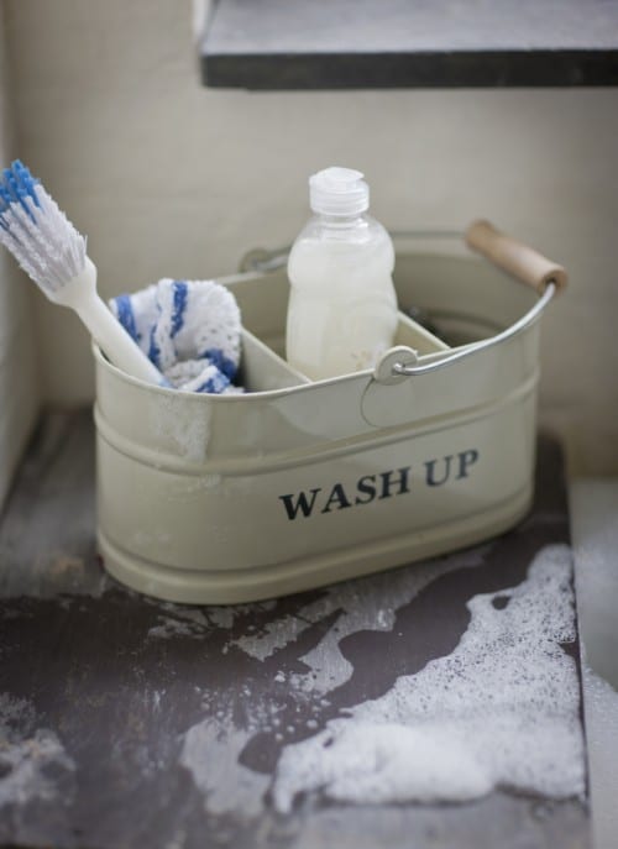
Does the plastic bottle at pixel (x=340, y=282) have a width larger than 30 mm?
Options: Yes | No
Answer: Yes
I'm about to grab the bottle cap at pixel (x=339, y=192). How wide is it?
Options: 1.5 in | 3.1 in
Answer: 1.5 in
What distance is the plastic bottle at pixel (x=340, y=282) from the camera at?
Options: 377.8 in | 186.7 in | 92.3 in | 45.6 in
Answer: 45.6 in
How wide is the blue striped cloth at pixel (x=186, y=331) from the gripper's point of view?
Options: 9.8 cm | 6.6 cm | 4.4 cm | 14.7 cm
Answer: 9.8 cm
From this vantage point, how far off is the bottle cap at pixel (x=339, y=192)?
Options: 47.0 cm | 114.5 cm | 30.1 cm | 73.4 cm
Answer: 114.5 cm
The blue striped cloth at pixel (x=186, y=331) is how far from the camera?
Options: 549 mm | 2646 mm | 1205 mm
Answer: 1205 mm
